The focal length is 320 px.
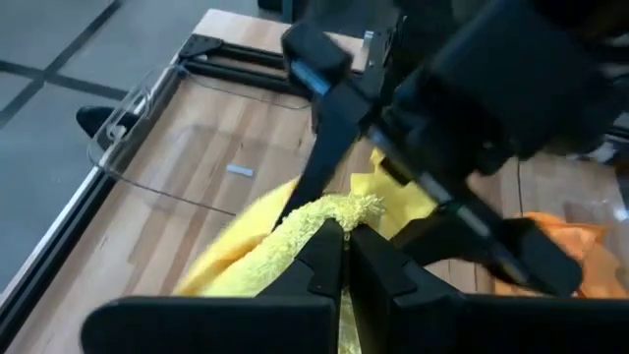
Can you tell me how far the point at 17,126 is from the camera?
1.494 meters

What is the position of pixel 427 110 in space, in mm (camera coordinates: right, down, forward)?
(53, -33, 151)

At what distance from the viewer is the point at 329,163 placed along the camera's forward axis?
15.5 cm

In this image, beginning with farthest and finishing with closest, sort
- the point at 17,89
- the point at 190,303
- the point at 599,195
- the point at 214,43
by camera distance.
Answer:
the point at 17,89
the point at 214,43
the point at 599,195
the point at 190,303

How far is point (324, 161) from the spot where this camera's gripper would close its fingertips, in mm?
54

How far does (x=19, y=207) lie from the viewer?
1292 mm

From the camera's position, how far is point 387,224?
0.387 m

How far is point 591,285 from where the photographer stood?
0.328 meters

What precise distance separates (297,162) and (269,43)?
0.264m

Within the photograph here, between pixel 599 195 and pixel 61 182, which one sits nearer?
pixel 599 195

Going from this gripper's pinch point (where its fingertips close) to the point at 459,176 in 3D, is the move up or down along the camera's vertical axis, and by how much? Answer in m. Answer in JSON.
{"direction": "up", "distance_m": 0.021}

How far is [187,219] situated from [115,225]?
0.295 feet

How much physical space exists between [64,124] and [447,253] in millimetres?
1891

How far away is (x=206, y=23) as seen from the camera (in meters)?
0.615

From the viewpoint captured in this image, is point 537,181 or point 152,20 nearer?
point 537,181

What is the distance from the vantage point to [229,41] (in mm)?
589

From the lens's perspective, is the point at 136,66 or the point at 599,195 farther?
the point at 136,66

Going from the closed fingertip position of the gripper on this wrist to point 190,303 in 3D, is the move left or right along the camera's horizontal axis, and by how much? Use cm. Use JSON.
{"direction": "left", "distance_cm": 2.4}

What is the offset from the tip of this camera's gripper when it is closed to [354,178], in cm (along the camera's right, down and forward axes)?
(3.8, -2.1, 30.2)

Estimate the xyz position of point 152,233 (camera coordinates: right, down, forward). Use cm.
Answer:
(-20.9, 6.8, 40.5)

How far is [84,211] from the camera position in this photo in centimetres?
39.5

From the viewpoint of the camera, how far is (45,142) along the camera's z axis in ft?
4.779

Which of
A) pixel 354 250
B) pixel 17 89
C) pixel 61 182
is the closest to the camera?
pixel 354 250

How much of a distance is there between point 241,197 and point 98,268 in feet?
0.619

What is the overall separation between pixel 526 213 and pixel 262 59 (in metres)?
0.480

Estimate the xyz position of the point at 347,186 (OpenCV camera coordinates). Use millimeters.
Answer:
(44, 9, 455)
